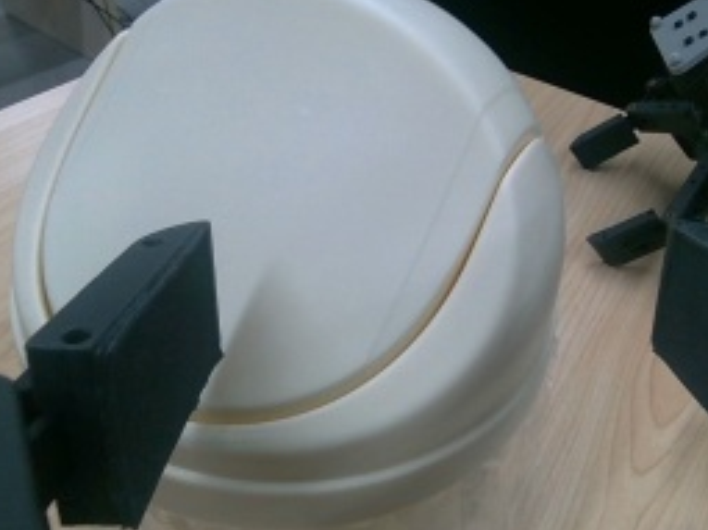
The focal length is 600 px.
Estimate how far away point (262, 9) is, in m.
0.123
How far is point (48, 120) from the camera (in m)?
0.423
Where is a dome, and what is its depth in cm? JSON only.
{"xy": [301, 192], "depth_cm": 11.6}
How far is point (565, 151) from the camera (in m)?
0.431
